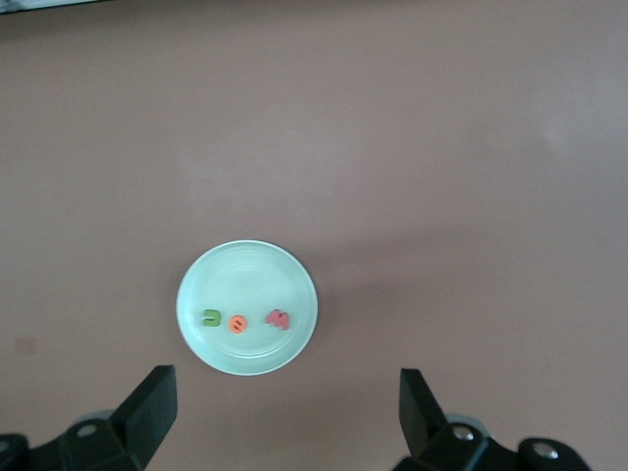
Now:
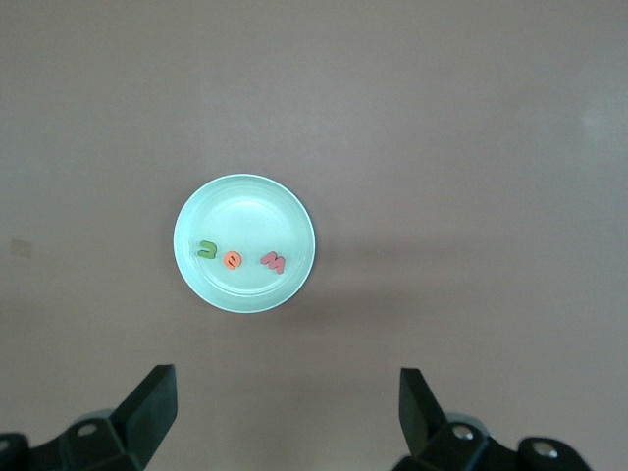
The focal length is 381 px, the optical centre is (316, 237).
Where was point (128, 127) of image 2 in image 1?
[117, 211]
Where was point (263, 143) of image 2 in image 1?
[251, 207]
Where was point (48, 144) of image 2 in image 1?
[41, 240]
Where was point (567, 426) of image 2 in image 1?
[589, 431]
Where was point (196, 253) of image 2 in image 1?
[201, 323]
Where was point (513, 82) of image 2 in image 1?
[477, 114]
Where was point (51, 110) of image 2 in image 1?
[40, 207]
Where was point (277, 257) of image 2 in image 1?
[280, 314]
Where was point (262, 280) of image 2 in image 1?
[270, 338]
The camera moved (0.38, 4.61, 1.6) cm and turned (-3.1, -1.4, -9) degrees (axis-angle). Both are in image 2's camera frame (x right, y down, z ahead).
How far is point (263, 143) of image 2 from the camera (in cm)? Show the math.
Same point in image 1: (251, 207)
Lens distortion: small
Corrected for the turn = (251, 207) rotated by (3.1, 1.4, 9) degrees = (267, 177)
Shift in y = 177 - 143 = 34 px
Pixels from centre = 177 - 237 = -60 px
Depth = (focal length × move down - pixels from centre × move ahead) / shift = (381 × 4.61 - (-60) × 1.6) / 34 = (1756.41 - (-96)) / 34 = 1852.41 / 34 = 54.5 cm
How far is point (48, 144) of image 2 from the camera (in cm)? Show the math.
Same point in image 1: (41, 240)
Lens distortion: small
Corrected for the turn = (41, 240) rotated by (3.1, 1.4, 9) degrees = (58, 178)
Shift in y = 178 - 144 = 34 px
Pixels from centre = 178 - 237 = -59 px
Depth = (focal length × move down - pixels from centre × move ahead) / shift = (381 × 4.61 - (-59) × 1.6) / 34 = (1756.41 - (-94.4)) / 34 = 1850.81 / 34 = 54.4 cm
